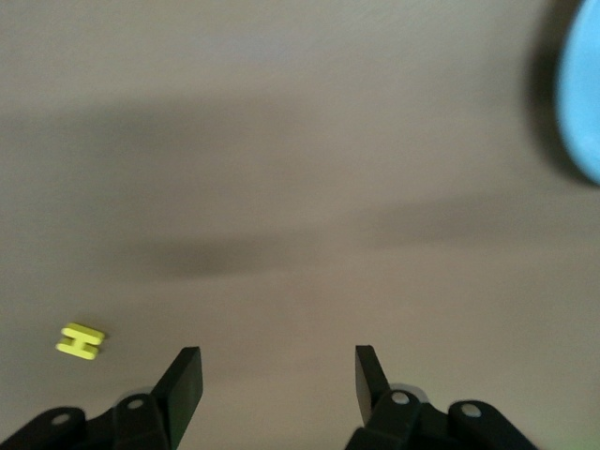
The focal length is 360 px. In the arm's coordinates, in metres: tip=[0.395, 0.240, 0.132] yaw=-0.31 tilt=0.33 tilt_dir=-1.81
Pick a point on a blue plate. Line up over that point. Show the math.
Blue plate: pixel (577, 96)
Going straight down, the gripper lands at: (282, 227)
Gap right in the image ≈ 0.203 m
Gap up in the image ≈ 0.097 m
Image right, in the arm's axes = (cos(yaw), sin(yaw)) = (cos(-0.31), sin(-0.31)) = (0.952, -0.305)
Image up, in the arm's axes = (-sin(yaw), cos(yaw)) = (0.305, 0.952)
Move = gap right × image right + gap up × image up = 0.203 × (0.952, -0.305) + 0.097 × (0.305, 0.952) = (0.223, 0.030) m
Goal = tip + move = (0.395, 0.240) + (0.223, 0.030) = (0.618, 0.270) m
Length of the move = √(0.223² + 0.030²) = 0.225 m
Lined up before moving (within 0.02 m)? 0.225 ≥ 0.02, so no
